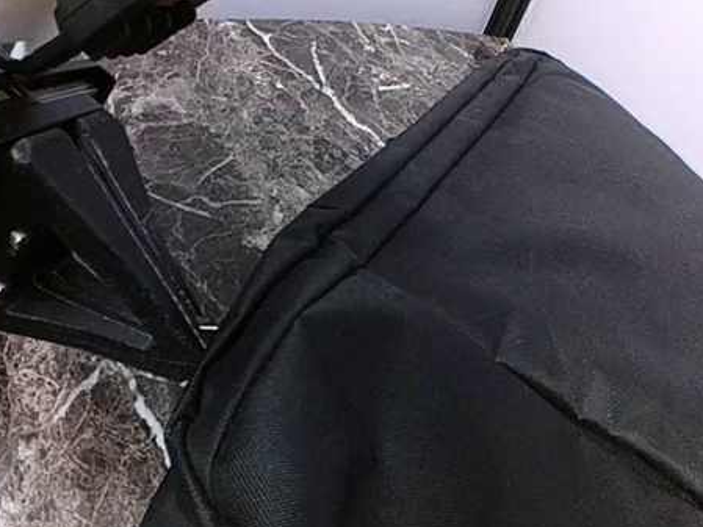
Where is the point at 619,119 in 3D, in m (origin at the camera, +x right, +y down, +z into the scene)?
(0.163, -0.089, 0.293)

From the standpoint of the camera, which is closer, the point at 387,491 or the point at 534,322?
the point at 387,491

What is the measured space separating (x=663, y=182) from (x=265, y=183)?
237 mm

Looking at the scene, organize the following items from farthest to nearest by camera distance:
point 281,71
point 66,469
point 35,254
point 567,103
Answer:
point 281,71 → point 567,103 → point 66,469 → point 35,254

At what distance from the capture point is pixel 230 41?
449 mm

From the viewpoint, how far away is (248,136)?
36.2 cm

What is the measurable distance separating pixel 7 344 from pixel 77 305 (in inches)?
4.26

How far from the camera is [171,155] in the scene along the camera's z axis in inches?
12.97

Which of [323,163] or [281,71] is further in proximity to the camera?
[281,71]

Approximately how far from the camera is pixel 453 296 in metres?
0.17

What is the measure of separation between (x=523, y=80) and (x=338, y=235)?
0.614 feet

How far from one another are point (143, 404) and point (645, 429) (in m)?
0.20

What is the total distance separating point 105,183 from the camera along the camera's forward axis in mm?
138

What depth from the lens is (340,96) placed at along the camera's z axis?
16.85 inches

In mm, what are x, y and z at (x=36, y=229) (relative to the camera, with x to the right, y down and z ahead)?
(-84, -10, 126)

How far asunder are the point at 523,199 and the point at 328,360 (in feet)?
0.39

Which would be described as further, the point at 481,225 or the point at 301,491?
the point at 481,225

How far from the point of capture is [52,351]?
223 millimetres

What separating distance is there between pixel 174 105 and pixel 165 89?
0.073 ft

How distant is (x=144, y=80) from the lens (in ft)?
1.23

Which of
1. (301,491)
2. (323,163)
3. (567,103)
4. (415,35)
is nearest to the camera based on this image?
(301,491)

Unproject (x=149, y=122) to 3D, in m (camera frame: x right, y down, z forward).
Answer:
(-0.138, -0.099, 0.346)

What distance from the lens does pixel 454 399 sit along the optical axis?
14.2cm
